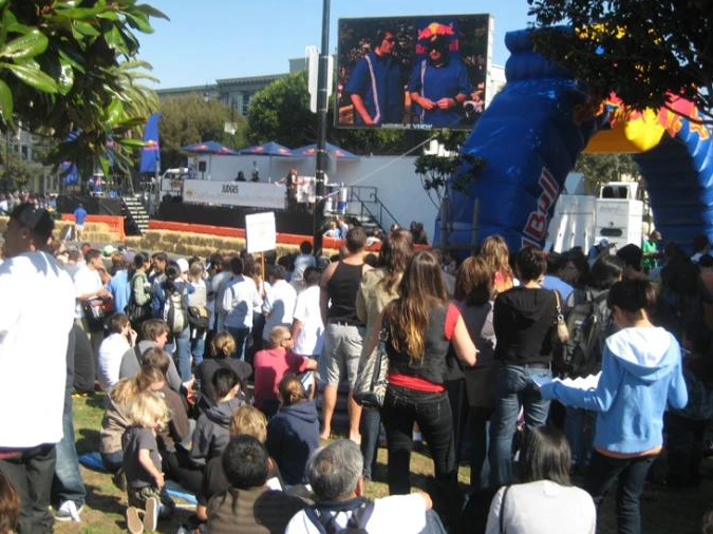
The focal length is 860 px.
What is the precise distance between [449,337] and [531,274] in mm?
1020

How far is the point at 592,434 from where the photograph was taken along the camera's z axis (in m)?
6.69

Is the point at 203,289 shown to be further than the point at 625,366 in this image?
Yes

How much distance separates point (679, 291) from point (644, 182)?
423 inches

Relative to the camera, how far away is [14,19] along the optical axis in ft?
9.46

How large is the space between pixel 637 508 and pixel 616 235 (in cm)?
2178

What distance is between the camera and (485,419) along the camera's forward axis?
234 inches

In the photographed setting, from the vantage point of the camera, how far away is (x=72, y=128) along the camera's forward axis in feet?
12.3

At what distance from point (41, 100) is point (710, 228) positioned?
591 inches

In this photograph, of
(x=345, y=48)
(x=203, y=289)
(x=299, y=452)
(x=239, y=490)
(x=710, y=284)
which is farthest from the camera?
(x=345, y=48)

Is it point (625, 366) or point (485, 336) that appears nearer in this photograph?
point (625, 366)

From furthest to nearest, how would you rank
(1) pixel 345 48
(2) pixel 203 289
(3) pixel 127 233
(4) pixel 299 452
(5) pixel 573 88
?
(3) pixel 127 233
(1) pixel 345 48
(5) pixel 573 88
(2) pixel 203 289
(4) pixel 299 452

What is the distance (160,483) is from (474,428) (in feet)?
7.09

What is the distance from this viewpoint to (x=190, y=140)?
63732 mm

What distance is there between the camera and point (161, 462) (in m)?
5.96

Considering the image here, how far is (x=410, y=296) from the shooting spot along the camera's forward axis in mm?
4799

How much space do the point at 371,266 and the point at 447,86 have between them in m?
23.3

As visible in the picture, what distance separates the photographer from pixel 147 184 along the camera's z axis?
130ft

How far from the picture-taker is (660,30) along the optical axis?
10869 millimetres

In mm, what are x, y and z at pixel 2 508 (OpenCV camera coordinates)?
(-1183, 807, 2873)

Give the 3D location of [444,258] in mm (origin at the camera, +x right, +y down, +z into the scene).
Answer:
(1037, -106, 10221)

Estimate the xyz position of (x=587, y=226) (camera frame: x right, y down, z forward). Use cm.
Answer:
(670, -118, 2506)

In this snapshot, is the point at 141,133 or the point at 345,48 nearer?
the point at 141,133
